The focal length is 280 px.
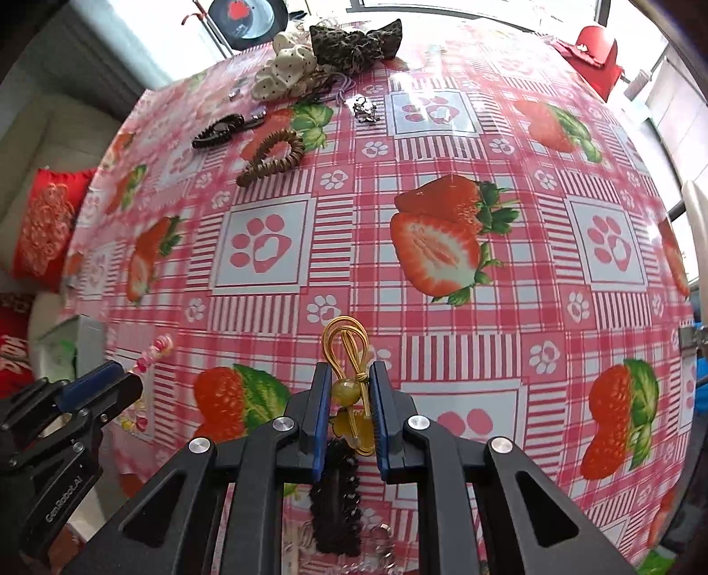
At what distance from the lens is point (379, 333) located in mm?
149

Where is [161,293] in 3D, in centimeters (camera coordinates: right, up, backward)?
(-16.0, -0.3, -18.9)

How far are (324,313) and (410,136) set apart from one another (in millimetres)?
149

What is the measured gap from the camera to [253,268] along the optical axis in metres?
0.177

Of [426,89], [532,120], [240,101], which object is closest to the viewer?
[532,120]

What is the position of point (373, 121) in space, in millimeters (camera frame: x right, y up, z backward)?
(17, 140, -202)

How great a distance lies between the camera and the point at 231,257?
0.605 ft

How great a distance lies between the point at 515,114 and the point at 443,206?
139 mm

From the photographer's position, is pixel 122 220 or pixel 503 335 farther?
pixel 122 220

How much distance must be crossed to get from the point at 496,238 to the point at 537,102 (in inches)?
7.40

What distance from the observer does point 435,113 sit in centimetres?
19.3

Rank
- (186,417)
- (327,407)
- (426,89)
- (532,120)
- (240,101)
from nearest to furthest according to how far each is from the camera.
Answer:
1. (327,407)
2. (186,417)
3. (532,120)
4. (426,89)
5. (240,101)

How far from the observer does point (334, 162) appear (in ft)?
0.634

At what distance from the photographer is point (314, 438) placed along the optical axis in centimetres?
6.8

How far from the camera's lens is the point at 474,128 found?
18.1 centimetres

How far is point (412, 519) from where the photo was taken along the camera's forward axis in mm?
110

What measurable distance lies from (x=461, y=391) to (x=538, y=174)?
0.163 meters

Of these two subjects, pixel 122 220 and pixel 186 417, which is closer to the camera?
pixel 186 417

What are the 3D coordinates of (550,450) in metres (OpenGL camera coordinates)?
(0.113, -0.090, -0.106)

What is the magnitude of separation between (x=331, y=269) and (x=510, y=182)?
0.453 ft

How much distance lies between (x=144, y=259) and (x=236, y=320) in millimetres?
140

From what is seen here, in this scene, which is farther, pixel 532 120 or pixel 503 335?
pixel 532 120

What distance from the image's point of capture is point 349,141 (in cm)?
19.9
